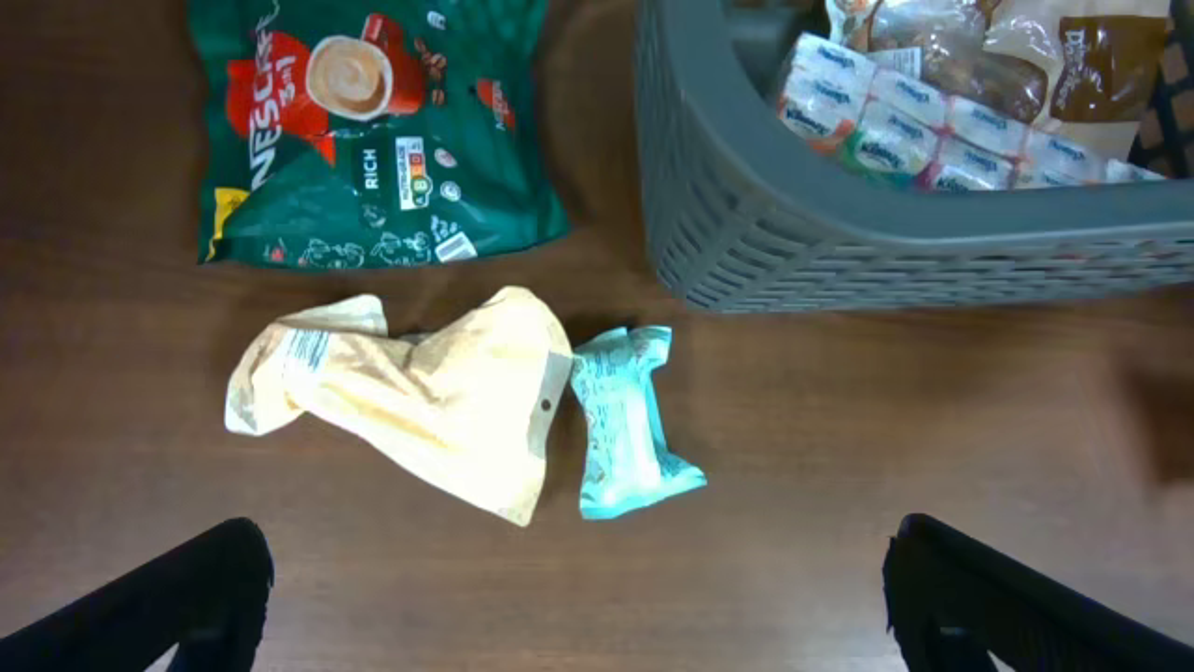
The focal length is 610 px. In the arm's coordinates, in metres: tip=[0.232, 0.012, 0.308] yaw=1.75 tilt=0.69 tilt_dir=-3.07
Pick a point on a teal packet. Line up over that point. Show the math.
Teal packet: pixel (625, 420)
Going straight down, the gripper lands at: (551, 495)
Error right in the picture ≈ 0.044 m
Error up in the picture ≈ 0.046 m
Picture right, in the arm's axes = (cos(yaw), sin(yaw)) = (cos(1.75), sin(1.75)) = (-0.178, 0.984)
Picture up, in the arm's axes = (-sin(yaw), cos(yaw)) = (-0.984, -0.178)
Move = error right · picture right + error up · picture up = 0.044 · (-0.178, 0.984) + 0.046 · (-0.984, -0.178) = (-0.053, 0.035) m
Goal = tip + move = (0.232, 0.012) + (-0.053, 0.035) = (0.179, 0.047) m
Distance to move = √((-0.053)² + 0.035²) = 0.064 m
Lined up before the move (within 0.02 m)? 0.064 ≥ 0.02, so no
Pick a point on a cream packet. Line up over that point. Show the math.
Cream packet: pixel (420, 394)
Going straight down, the gripper lands at: (551, 495)
Error right in the picture ≈ -0.084 m
Error up in the picture ≈ 0.061 m
Picture right, in the arm's axes = (cos(yaw), sin(yaw)) = (cos(1.75), sin(1.75)) = (-0.178, 0.984)
Picture up, in the arm's axes = (-sin(yaw), cos(yaw)) = (-0.984, -0.178)
Move = error right · picture right + error up · picture up = -0.084 · (-0.178, 0.984) + 0.061 · (-0.984, -0.178) = (-0.045, -0.094) m
Goal = tip + move = (0.232, 0.012) + (-0.045, -0.094) = (0.187, -0.082) m
Distance to move = √((-0.045)² + (-0.094)²) = 0.104 m
Lined up before the move (within 0.02 m)? 0.104 ≥ 0.02, so no
